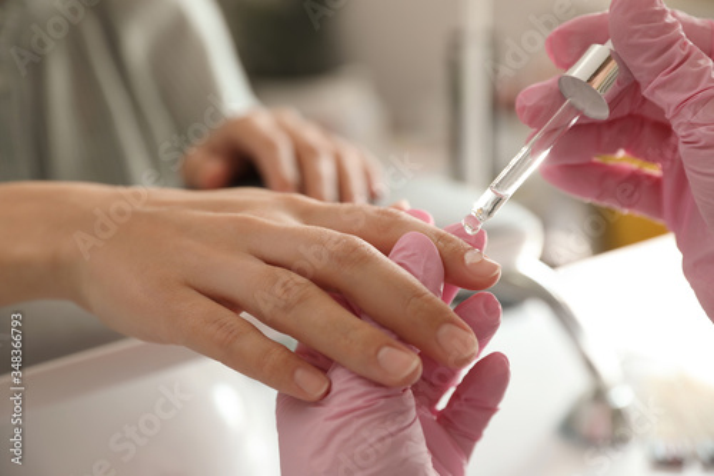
[request] how wide the dropper glass tube near column 577, row 103 is? Report lengths in cm. Just the number.
[reply] 0.6
[request] Estimate how far from the lens the metal dropper cap near column 591, row 82 is. Report lengths in cm. Just the number.
[reply] 28.8
[request] distance camera the dropper glass tube near column 577, row 103
Report lengths in cm. Just the number.
[reply] 29.9
[request] How much is the width of the metal dropper cap near column 591, row 82? Report lengths in cm. Just the number.
[reply] 1.4
